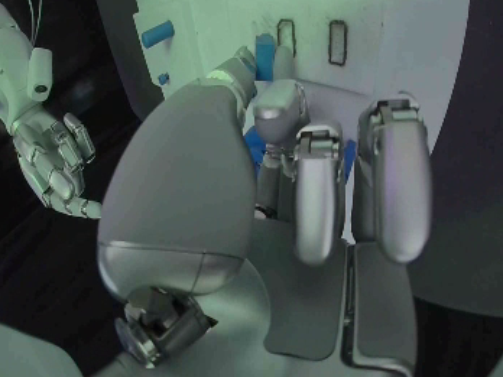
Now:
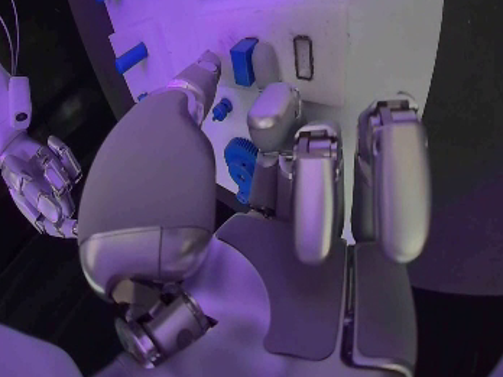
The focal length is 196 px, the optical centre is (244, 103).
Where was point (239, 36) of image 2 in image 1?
[273, 18]
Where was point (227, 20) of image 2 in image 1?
[263, 2]
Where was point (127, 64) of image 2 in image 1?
[151, 41]
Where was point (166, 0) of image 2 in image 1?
out of view
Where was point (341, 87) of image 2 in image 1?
[372, 75]
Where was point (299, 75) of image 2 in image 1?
[332, 61]
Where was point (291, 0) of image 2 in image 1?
out of view
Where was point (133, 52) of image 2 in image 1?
[158, 30]
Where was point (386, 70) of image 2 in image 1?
[415, 62]
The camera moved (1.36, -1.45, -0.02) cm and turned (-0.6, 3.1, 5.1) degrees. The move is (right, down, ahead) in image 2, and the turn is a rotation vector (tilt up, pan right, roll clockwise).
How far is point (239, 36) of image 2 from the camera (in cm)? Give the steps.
Match in image 1: (273, 18)
Lens distortion: too large to triangulate
Depth ≈ 14.0 cm
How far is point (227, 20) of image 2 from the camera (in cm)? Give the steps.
Match in image 1: (263, 2)
Lens distortion: too large to triangulate
Depth ≈ 14.0 cm
